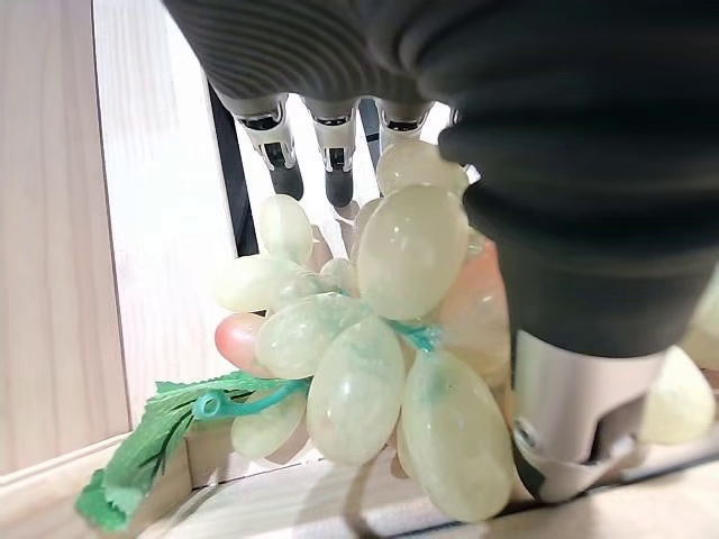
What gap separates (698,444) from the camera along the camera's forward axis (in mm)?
85

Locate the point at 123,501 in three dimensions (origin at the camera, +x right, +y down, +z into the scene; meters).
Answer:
(-0.065, 0.056, 0.095)

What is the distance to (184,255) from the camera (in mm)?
161

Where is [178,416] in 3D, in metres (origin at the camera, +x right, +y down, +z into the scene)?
(-0.061, 0.040, 0.115)

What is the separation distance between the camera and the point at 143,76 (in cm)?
17.7

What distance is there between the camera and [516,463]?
81 mm

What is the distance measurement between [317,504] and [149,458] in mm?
55

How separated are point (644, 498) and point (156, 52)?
261 mm

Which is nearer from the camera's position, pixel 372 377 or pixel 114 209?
pixel 372 377

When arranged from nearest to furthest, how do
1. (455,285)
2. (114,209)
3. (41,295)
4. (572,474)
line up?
(572,474)
(455,285)
(41,295)
(114,209)

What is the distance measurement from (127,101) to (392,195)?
0.539 ft

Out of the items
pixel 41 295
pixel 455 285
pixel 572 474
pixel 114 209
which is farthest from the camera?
pixel 114 209

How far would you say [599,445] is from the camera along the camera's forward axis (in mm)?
65

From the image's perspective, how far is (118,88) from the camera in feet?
0.571

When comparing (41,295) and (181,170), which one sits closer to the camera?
(41,295)

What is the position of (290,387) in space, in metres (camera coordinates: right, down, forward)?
(-0.025, 0.032, 0.118)

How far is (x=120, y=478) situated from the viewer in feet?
0.320

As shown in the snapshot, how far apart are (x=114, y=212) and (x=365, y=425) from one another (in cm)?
15.2

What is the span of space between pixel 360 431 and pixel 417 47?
8.1 centimetres

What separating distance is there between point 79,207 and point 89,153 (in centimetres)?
3.0

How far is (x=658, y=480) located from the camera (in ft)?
0.277

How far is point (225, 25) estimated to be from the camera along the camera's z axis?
0.063 metres

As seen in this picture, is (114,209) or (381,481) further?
(114,209)
